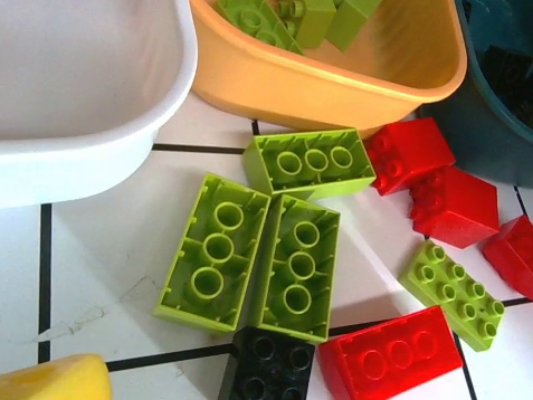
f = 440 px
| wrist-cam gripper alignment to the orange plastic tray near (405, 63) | Right by 2 inches, up by 1 inch. |
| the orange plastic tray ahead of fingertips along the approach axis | 9 inches. |
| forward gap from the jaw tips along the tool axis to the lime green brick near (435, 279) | 5 inches. |
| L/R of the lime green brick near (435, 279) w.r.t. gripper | Right. |
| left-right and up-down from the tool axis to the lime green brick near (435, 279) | Move the gripper 2 inches to the right and 3 inches down. |
